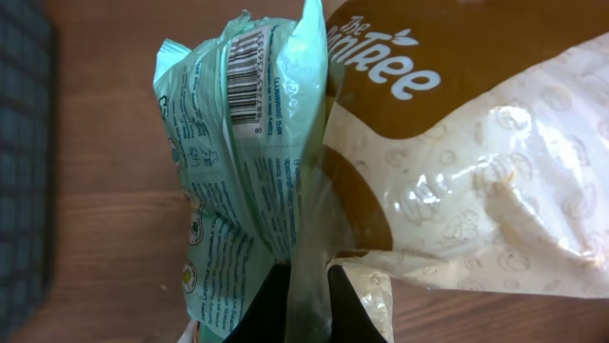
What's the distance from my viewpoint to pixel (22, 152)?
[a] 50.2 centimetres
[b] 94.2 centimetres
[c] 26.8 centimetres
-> c
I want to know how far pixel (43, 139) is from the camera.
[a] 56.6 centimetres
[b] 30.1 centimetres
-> b
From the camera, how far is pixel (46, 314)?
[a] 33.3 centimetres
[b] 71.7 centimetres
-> a
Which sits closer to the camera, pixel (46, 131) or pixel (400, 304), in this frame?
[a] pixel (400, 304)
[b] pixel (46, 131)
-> b
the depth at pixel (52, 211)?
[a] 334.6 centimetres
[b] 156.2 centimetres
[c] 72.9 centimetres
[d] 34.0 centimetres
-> d
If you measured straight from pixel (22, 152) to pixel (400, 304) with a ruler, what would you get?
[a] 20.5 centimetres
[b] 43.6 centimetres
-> b
